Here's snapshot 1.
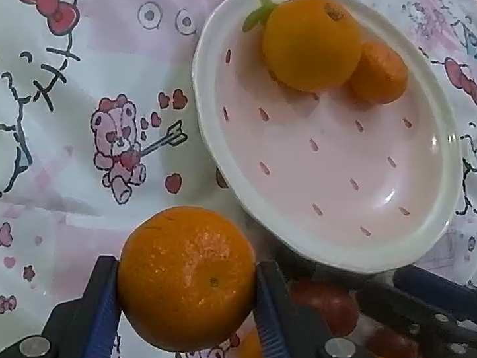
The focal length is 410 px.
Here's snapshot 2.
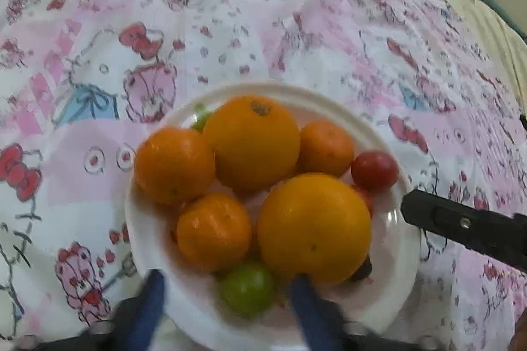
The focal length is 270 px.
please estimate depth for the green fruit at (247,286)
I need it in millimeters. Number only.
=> 133
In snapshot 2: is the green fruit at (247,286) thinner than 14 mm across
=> no
